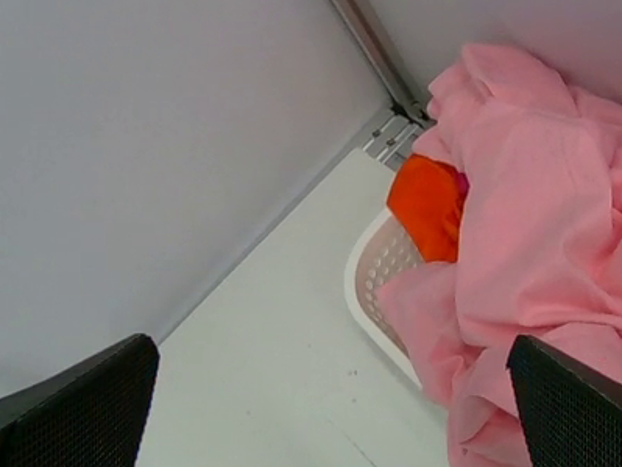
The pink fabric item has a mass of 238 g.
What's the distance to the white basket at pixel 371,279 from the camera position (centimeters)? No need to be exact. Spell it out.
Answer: Fifty-two centimetres
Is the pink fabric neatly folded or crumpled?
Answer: Crumpled
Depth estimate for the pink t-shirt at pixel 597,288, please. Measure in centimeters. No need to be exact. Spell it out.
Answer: Thirty centimetres
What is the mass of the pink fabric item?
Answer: The pink fabric item has a mass of 238 g.
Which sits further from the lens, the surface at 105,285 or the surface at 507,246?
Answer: The surface at 105,285
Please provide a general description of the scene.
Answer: A white perforated basket rests on a white surface, holding a large crumpled pink fabric item and a smaller orange one. Plain pale panels stand behind the surface, with a metal post where they meet. Two dark gripper fingers are visible at the lower left and lower right edges.
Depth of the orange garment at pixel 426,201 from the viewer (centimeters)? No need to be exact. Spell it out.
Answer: Fifty-one centimetres
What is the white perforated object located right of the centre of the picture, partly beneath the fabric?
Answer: A white basket
